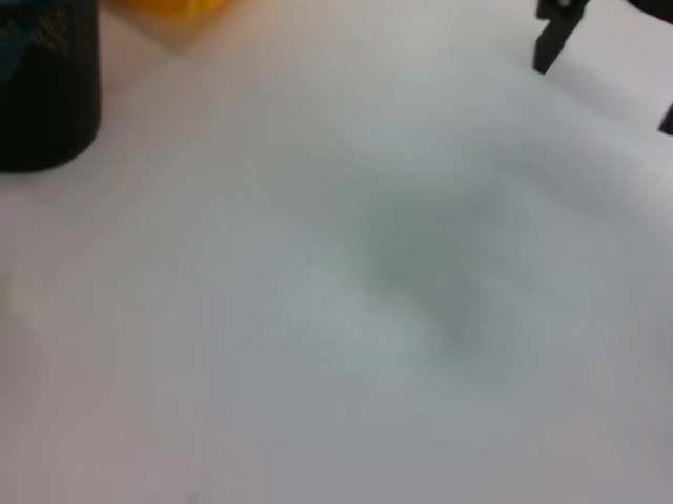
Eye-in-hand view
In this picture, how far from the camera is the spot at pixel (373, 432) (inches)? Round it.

About 12 in.

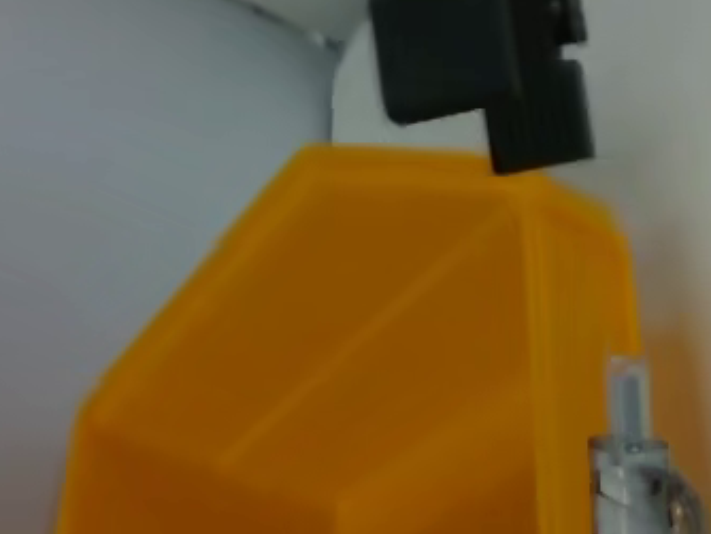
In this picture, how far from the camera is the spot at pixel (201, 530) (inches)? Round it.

About 20 in.

